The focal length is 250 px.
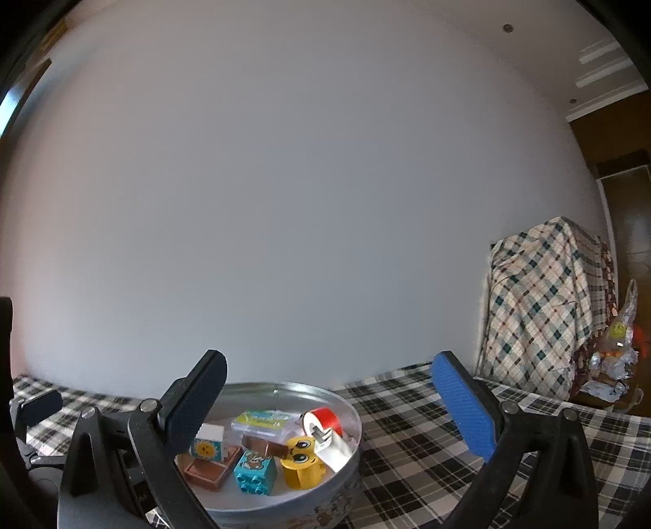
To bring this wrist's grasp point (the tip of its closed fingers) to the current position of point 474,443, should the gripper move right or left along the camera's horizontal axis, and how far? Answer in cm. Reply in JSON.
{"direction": "right", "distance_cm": 4.7}

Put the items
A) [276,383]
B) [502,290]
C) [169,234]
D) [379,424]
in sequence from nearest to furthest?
[379,424]
[276,383]
[169,234]
[502,290]

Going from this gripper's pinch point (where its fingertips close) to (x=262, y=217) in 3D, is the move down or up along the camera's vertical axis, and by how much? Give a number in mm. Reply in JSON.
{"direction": "up", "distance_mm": 156}

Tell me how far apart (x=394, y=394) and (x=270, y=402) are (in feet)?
0.732

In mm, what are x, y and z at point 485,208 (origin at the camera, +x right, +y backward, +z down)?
(479, -634, -218)

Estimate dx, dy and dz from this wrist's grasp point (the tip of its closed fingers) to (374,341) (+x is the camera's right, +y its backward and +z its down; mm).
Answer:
(98, -385, 94)

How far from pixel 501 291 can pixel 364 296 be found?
1.350 feet

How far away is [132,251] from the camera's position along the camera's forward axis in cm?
38.2

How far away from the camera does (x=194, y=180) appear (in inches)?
16.44

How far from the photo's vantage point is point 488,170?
65.1 cm

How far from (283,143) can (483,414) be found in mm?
540

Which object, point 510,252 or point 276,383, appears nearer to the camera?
point 276,383

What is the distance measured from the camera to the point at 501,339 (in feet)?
1.777

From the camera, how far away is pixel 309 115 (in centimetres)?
47.7

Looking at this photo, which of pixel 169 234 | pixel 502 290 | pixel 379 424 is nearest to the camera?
pixel 379 424

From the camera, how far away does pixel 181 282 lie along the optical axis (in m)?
0.411

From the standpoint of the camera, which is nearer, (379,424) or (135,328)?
(379,424)

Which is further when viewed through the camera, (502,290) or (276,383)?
(502,290)

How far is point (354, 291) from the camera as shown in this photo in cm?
50.4

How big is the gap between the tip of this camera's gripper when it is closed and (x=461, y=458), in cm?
23.6

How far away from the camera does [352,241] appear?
1.658 feet

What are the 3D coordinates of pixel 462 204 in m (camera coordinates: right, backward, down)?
(0.373, -0.603, -0.209)

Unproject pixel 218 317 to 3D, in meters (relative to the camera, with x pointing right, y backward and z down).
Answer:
(-0.202, -0.428, 0.068)

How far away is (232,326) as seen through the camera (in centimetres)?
43.5

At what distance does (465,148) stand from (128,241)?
0.925 metres

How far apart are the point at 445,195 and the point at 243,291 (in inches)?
21.44

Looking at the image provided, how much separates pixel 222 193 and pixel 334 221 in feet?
0.757
